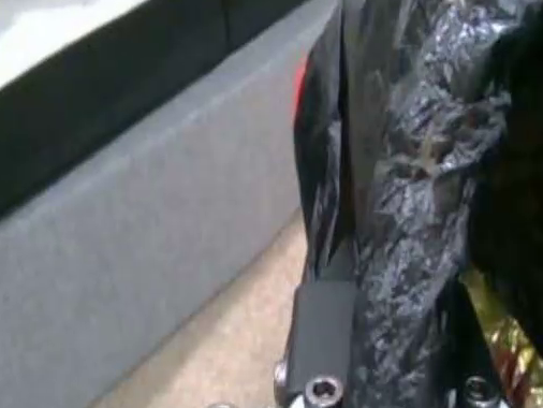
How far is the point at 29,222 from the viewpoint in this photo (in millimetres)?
416

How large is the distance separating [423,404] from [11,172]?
14.95 inches

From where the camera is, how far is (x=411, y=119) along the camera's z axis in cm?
9.1

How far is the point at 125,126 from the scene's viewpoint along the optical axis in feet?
1.552

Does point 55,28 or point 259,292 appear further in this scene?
point 259,292

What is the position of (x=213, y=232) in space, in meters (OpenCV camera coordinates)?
(-0.061, 0.024, 0.571)

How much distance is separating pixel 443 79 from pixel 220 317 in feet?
1.686

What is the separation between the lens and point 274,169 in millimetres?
631

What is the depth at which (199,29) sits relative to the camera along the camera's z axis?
514 mm

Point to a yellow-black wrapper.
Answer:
(511, 355)

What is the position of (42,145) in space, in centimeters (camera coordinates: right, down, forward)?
(-16.9, -3.2, 41.1)

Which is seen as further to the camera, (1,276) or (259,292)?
(259,292)

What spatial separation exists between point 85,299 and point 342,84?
394mm

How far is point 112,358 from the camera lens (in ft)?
1.670

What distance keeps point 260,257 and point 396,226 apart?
56.3cm

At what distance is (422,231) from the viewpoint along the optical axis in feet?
0.292

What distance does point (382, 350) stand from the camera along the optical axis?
8.7 centimetres

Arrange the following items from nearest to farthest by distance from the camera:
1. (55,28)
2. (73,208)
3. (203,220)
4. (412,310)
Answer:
(412,310) → (55,28) → (73,208) → (203,220)
